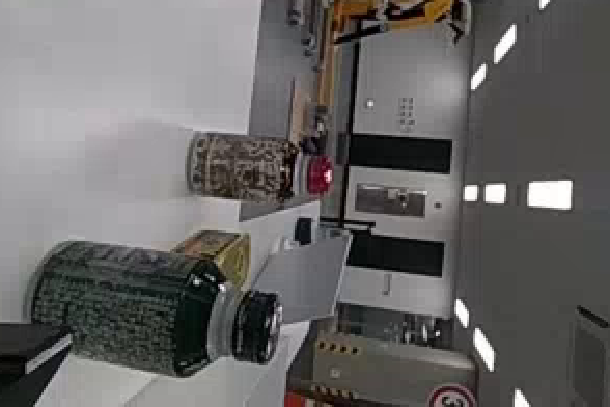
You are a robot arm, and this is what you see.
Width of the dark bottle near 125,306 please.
0.062 m
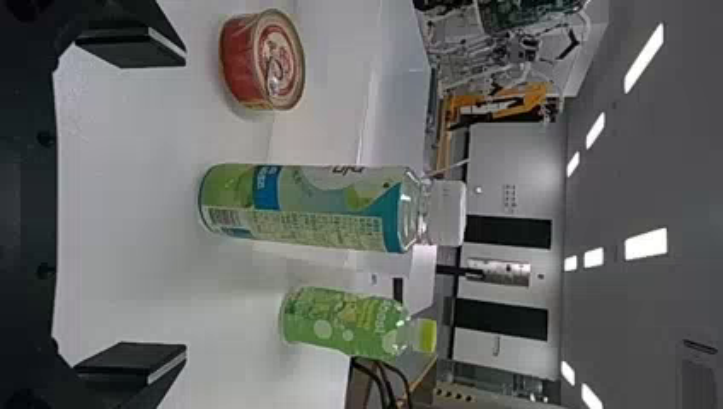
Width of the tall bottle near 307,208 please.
0.054 m
